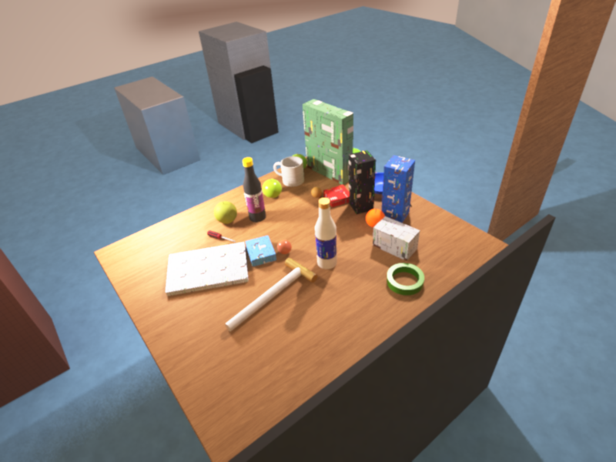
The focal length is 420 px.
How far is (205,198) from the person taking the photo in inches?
112.29

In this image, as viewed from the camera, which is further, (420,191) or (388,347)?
(420,191)

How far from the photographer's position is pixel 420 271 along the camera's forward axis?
1194 mm

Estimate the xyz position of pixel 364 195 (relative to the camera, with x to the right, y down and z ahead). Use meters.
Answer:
(0.190, -0.120, 1.407)

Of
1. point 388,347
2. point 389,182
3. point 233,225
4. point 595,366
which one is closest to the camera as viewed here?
point 388,347

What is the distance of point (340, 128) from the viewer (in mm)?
1448

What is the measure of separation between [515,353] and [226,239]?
133.2cm

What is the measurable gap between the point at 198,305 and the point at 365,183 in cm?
64.8

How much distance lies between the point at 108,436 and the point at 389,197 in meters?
1.417

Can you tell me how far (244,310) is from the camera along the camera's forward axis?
1124mm

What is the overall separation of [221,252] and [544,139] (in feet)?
5.369

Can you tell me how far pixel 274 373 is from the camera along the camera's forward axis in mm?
1003

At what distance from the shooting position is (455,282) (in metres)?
1.184

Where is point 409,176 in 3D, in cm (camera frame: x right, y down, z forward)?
(31.5, -16.9, 130.5)

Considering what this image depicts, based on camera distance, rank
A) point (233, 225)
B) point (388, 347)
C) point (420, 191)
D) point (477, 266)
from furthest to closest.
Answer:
1. point (420, 191)
2. point (233, 225)
3. point (477, 266)
4. point (388, 347)

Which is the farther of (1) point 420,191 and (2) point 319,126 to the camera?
(1) point 420,191

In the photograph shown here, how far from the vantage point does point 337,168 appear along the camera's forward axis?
156.5 centimetres

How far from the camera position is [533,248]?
1.145 m

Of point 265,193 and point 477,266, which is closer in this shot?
point 477,266

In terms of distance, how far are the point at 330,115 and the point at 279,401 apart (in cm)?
94.4

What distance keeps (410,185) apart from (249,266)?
1.883 feet

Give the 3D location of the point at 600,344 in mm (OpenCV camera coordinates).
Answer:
(1261, 490, 1808)

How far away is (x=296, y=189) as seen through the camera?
1.594m
